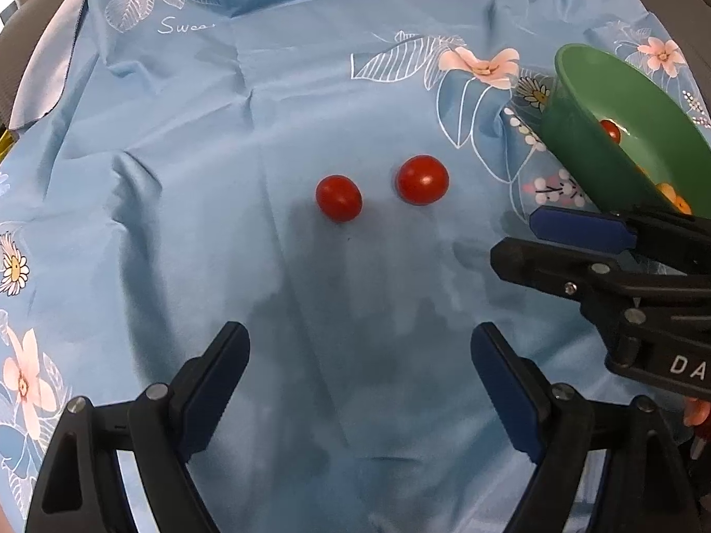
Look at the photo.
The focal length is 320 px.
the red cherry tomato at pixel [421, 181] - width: 0.033m
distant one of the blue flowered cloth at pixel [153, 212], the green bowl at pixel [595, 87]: the green bowl
